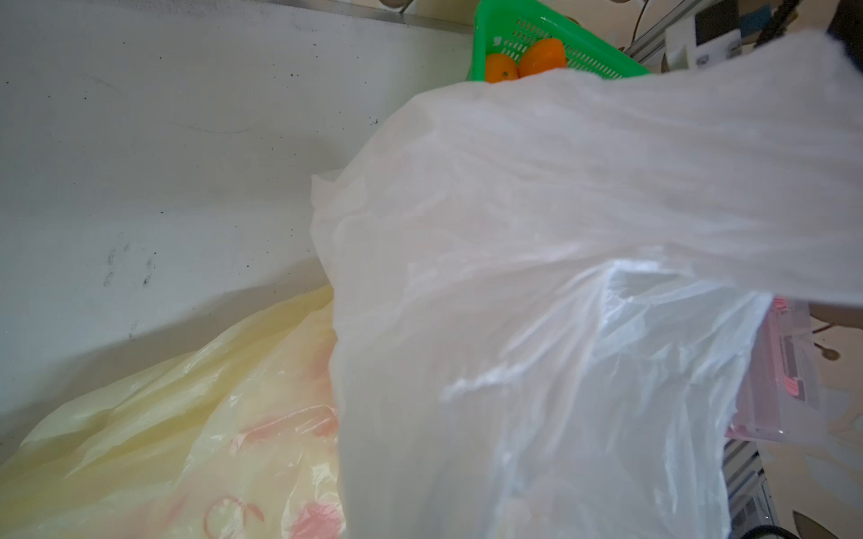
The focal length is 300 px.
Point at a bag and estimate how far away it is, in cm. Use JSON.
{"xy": [250, 421], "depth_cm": 25.2}
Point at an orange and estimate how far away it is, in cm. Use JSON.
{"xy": [544, 57], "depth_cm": 37.2}
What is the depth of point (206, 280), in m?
0.272
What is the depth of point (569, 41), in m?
0.398
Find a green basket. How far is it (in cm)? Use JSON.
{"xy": [510, 23], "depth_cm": 37.5}
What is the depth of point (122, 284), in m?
0.249
